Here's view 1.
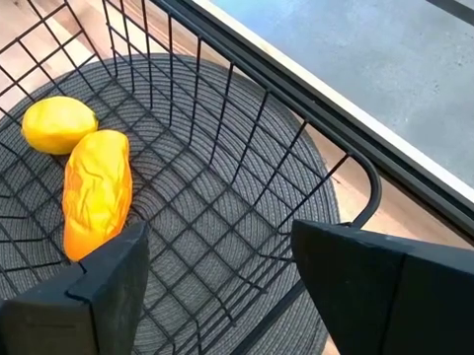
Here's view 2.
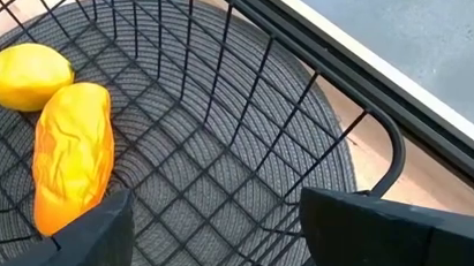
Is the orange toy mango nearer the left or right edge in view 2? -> left
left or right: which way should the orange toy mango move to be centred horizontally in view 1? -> right
